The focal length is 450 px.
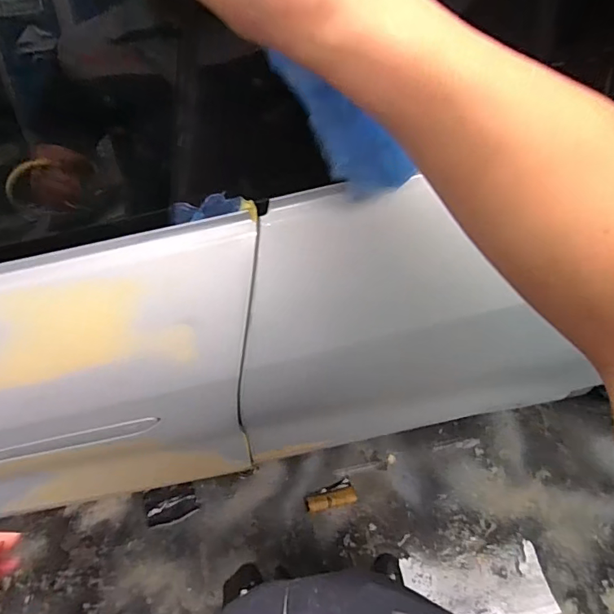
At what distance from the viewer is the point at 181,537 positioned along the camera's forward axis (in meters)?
1.27

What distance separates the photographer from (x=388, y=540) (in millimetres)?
1270

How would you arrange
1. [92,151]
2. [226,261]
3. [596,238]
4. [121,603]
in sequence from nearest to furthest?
1. [596,238]
2. [226,261]
3. [92,151]
4. [121,603]

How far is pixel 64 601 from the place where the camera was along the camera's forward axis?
1224mm

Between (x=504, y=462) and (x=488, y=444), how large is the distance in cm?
6.4

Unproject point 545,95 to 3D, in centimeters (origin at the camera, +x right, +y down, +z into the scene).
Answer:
(9.9, -8.8, 18.7)

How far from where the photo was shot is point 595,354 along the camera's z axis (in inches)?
8.77

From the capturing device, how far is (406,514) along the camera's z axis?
1.30 metres

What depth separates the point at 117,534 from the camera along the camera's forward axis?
1255mm

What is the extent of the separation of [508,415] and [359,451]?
1.565ft

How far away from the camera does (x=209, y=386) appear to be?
1.513 feet

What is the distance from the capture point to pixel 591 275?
0.19 metres

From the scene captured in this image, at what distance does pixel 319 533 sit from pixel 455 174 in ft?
4.15

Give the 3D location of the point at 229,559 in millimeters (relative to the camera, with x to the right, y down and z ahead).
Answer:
(-218, 710, 1266)

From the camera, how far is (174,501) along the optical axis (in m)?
1.28

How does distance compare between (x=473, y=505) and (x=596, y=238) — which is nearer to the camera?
(x=596, y=238)

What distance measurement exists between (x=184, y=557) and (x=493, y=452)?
3.139ft

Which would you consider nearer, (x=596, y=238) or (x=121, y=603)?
(x=596, y=238)

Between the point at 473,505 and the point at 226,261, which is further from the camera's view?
the point at 473,505

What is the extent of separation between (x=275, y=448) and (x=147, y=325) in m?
0.50

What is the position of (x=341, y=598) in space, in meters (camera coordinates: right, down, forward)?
(0.023, 0.191, 0.296)

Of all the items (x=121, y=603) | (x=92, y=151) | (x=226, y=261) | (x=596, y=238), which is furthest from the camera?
(x=121, y=603)

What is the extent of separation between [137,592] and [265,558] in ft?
1.14
